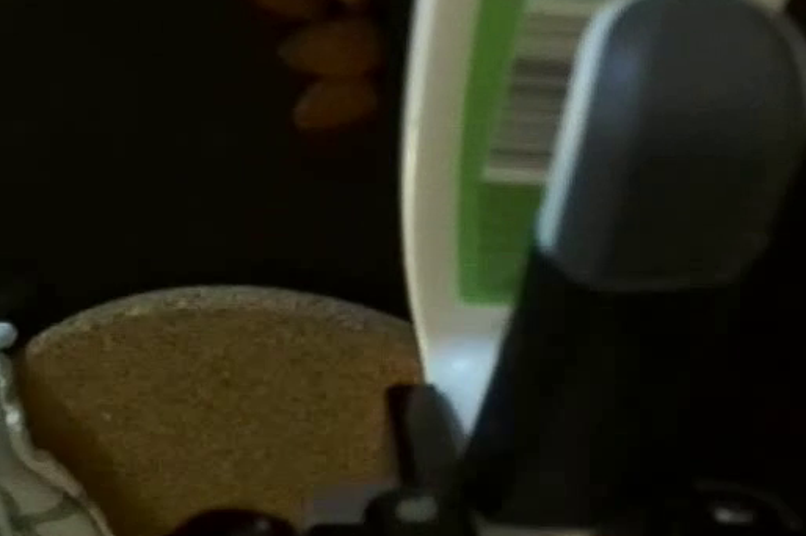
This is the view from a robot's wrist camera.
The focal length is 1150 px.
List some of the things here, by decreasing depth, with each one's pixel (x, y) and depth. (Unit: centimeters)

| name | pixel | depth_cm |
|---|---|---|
| brown almond | [330, 104] | 23.5 |
| brown almond | [353, 46] | 22.6 |

